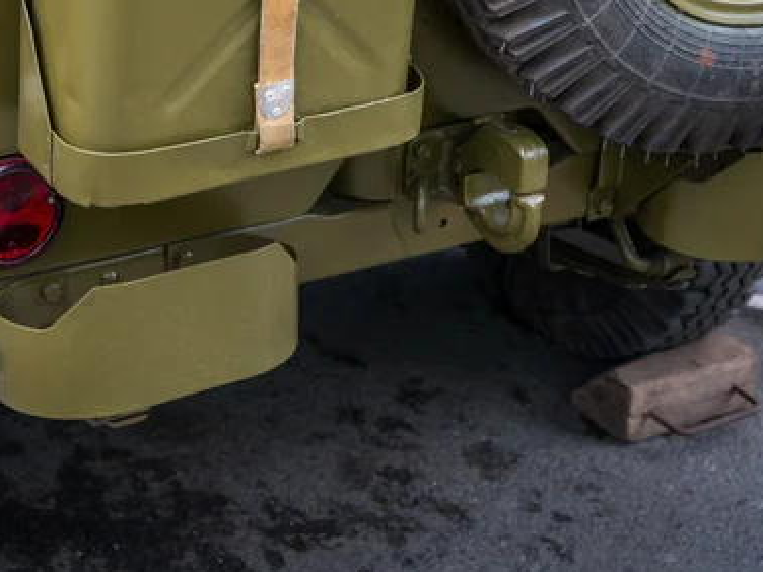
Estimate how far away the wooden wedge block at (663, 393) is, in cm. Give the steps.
Edge pixels: (582, 417), (756, 356)
Physical span ≈ 37.2 cm
Span in the image = sqrt((756 - 582)^2 + (417 - 356)^2) = 184 px
Focal length ≈ 1710 px
Distance = focal length * physical span / span in the image = 1710 * 37.2 / 184 = 345.7 cm
